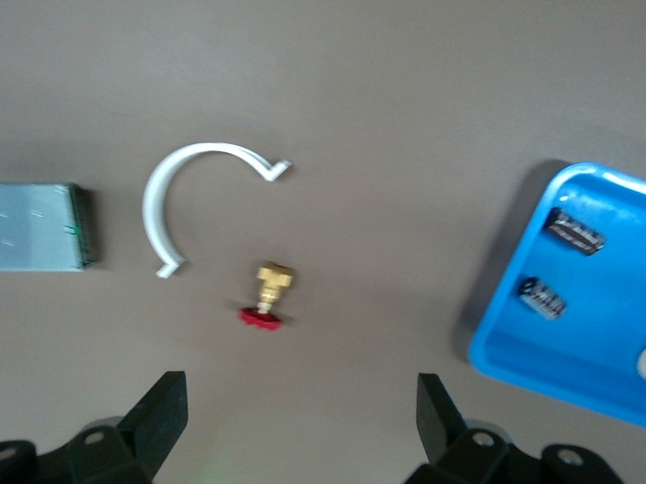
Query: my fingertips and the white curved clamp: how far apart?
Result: 34.7 cm
